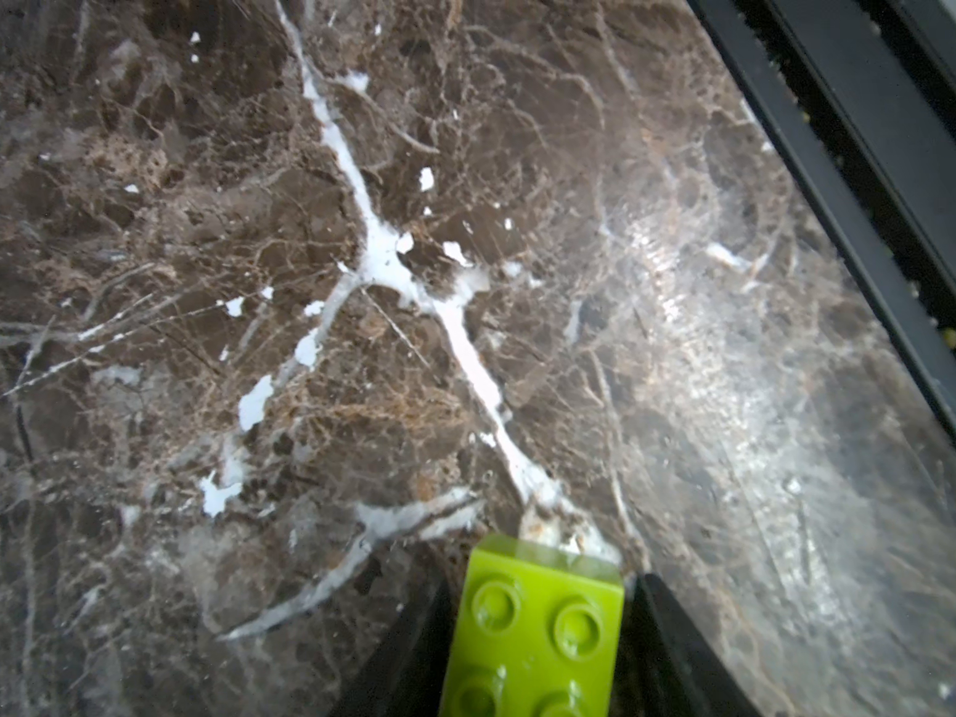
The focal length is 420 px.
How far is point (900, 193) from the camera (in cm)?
10.8
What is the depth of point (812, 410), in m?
0.101
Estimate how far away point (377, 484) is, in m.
0.108
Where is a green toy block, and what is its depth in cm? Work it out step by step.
Pixel: (529, 674)
Edge pixels: (454, 632), (614, 661)
Apparent size = √((614 - 454)² + (661 - 632)²) = 163 px
Real size ≈ 3.0 cm
Depth = focal length × real size / apparent size = 420 × 3.0 / 163 = 7.7 cm
